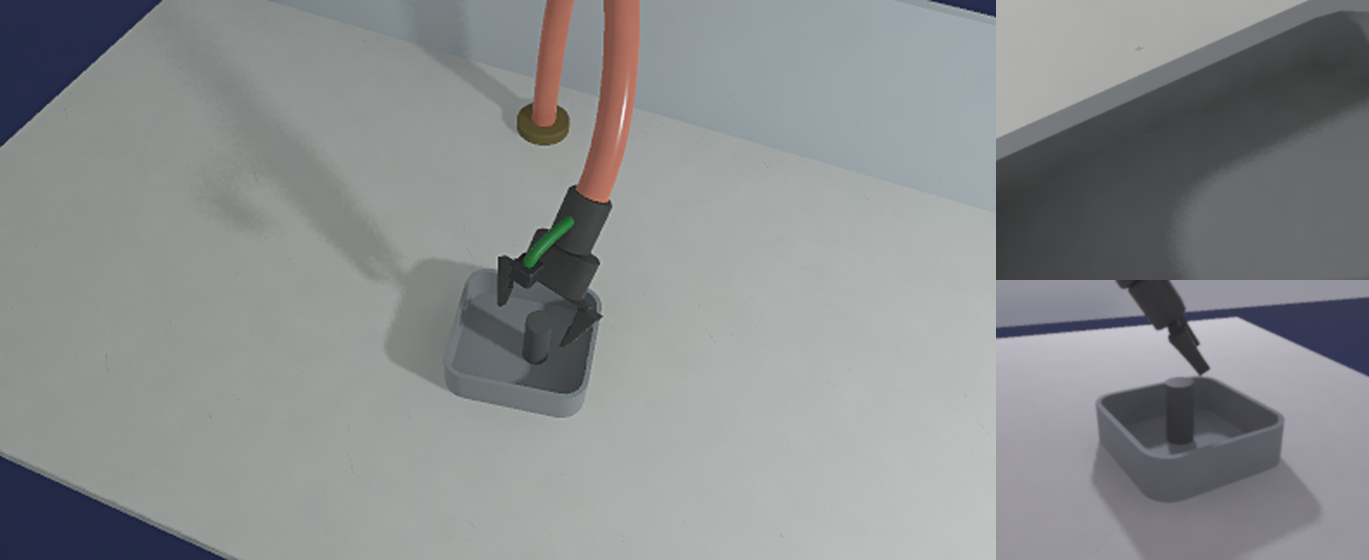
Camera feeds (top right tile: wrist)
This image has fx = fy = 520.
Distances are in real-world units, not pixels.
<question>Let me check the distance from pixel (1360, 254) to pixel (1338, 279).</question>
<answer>About 1.3cm apart.</answer>
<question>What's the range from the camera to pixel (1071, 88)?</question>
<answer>Roughly 22.1cm from the viewpoint.</answer>
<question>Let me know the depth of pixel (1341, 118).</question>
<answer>It's about 21.0cm away.</answer>
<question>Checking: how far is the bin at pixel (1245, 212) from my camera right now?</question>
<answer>Around 20.5cm.</answer>
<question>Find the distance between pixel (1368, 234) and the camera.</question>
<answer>The camera is 20.1cm from pixel (1368, 234).</answer>
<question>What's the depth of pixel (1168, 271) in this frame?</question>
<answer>Roughly 20.2cm.</answer>
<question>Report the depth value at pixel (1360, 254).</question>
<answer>It's roughly 19.9cm from the lens.</answer>
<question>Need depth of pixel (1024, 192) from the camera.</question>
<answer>I'd estimate 21.1cm.</answer>
